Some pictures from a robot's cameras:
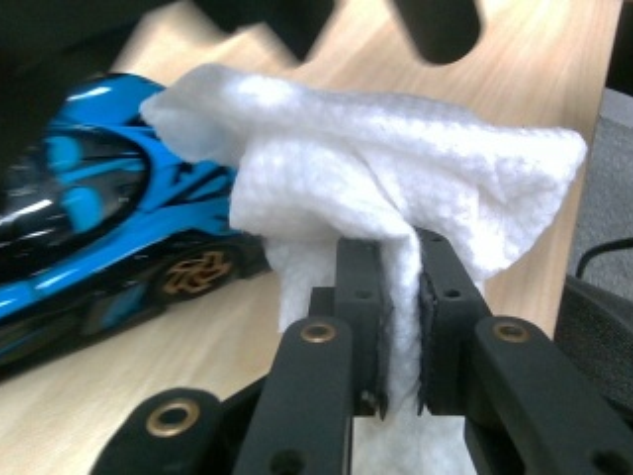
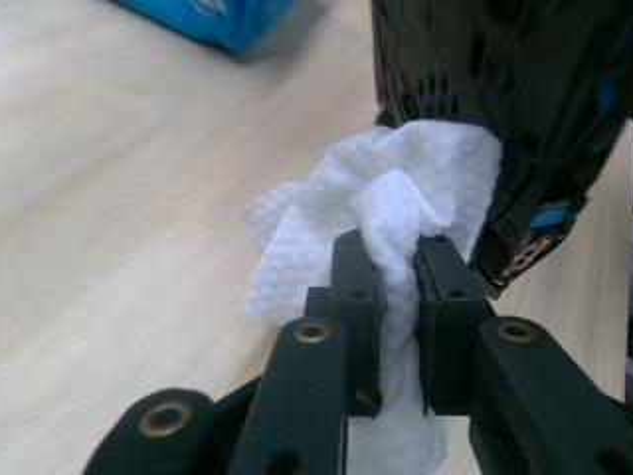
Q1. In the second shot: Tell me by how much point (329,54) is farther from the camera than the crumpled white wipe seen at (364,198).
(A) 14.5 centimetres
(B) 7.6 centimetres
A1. (A)

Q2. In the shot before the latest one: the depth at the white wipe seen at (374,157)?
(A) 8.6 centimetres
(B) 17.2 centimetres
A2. (A)

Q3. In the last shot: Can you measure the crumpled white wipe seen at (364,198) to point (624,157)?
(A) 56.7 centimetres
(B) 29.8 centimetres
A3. (B)

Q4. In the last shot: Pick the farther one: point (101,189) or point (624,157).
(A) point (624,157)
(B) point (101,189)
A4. (A)

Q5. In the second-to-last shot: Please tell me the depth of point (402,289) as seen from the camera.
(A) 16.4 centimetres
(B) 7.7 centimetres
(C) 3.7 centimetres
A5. (B)

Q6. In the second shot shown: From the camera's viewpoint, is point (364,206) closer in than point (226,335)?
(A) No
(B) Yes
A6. (B)

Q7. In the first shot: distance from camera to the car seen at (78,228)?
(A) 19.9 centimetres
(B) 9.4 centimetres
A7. (B)

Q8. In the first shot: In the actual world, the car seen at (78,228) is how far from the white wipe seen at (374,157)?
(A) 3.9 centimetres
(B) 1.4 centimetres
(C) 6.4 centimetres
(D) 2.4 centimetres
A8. (C)

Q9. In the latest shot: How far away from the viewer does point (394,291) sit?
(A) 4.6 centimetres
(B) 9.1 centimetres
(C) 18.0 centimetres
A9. (B)

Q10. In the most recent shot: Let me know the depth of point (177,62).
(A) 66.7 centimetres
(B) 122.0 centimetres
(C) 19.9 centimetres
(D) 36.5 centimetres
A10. (C)

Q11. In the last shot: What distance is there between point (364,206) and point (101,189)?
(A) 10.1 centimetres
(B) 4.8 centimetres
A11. (A)

